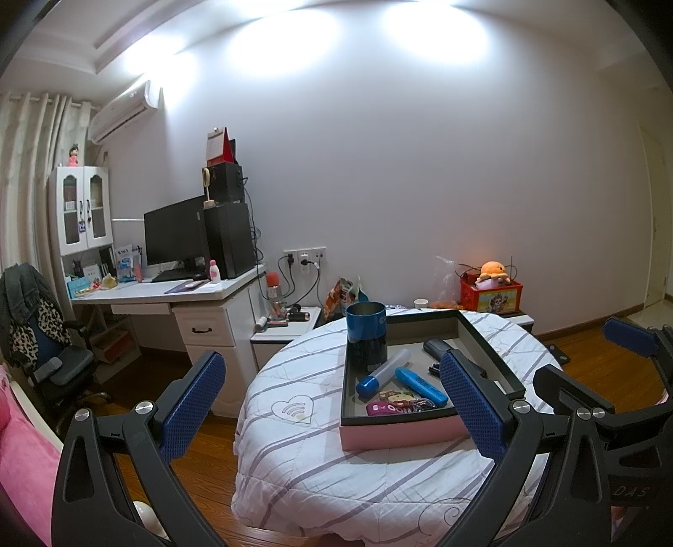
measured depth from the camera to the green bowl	Green bowl not found.
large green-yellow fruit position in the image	No large green-yellow fruit in view.
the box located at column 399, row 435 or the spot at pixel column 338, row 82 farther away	The spot at pixel column 338, row 82.
